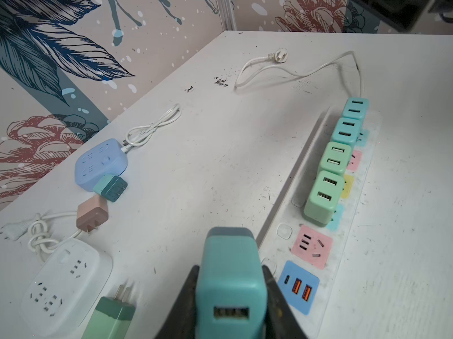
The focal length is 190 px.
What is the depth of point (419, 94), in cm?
32.9
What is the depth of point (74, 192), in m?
0.405
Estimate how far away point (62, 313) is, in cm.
23.2
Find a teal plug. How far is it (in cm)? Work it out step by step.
Position in the image: (231, 295)
Edges: (197, 283), (265, 283)
Size in pixels = 265 - 197 = 68 px
True size ≈ 2.5 cm
Depth = focal length * true size / size in pixels = 190 * 2.5 / 68 = 7.0 cm
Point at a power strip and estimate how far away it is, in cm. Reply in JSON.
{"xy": [63, 291], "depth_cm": 24.8}
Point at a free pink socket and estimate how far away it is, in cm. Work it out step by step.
Position in the image: (312, 245)
Edges: (305, 260), (319, 232)
Size in pixels = sqrt((319 - 305)^2 + (260 - 232)^2) = 31 px
True size ≈ 3.2 cm
Depth = focal length * true size / size in pixels = 190 * 3.2 / 31 = 19.6 cm
